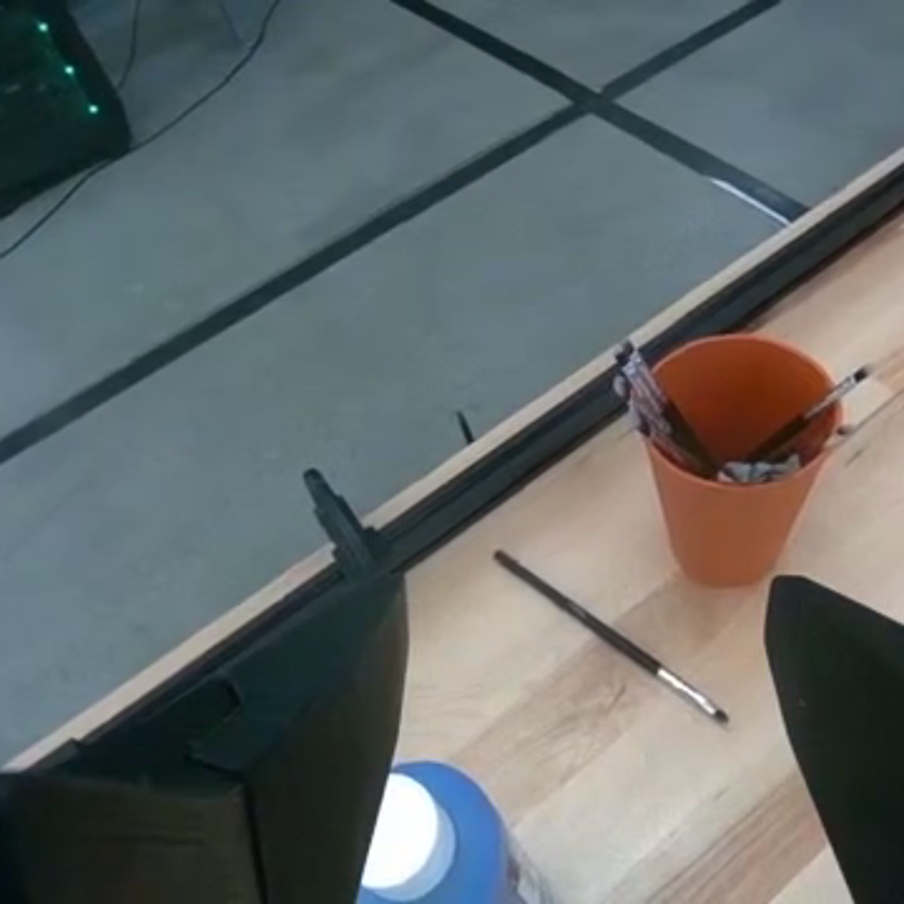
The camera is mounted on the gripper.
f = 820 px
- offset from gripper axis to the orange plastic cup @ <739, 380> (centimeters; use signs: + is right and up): 8.3, -3.5
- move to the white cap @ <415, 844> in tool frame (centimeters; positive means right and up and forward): -3.8, -10.0, 5.7
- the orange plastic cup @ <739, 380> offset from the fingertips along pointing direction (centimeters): 25.9
